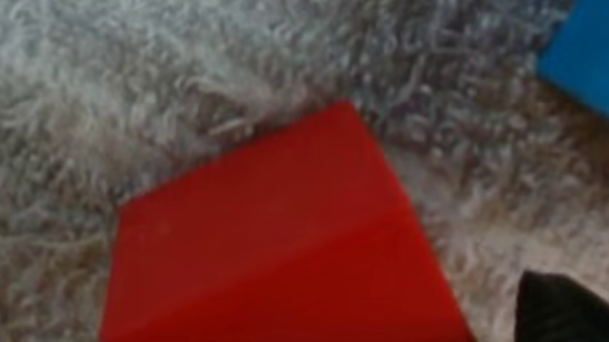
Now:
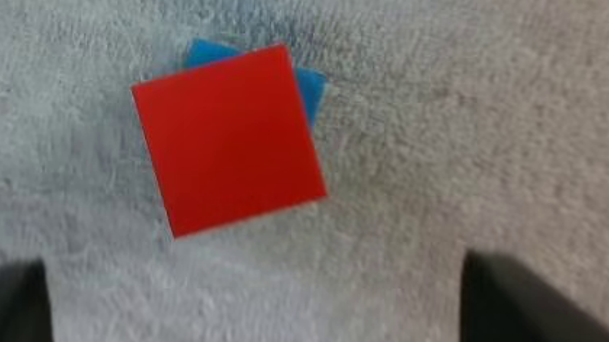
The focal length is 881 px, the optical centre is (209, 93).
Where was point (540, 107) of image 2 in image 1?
out of view
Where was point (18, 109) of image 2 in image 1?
out of view
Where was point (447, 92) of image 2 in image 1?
out of view
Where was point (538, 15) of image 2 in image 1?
out of view
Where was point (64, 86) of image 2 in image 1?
out of view
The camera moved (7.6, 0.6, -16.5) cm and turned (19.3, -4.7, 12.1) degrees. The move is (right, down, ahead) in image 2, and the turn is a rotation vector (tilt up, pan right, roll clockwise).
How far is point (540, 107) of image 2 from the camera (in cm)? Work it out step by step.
In image 1: out of view, so can't triangulate
Depth by eye ≈ 29.2 cm
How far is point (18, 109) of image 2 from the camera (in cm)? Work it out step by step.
In image 1: out of view, so can't triangulate
Depth by eye ≈ 29.0 cm
